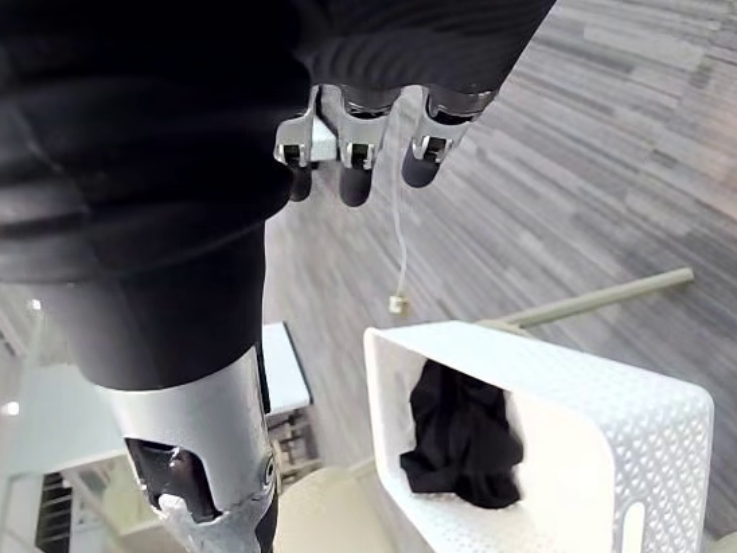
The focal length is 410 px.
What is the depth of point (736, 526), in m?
0.63
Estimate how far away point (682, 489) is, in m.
0.31
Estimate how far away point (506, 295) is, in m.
1.08
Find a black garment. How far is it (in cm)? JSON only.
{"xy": [467, 451], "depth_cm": 53.5}
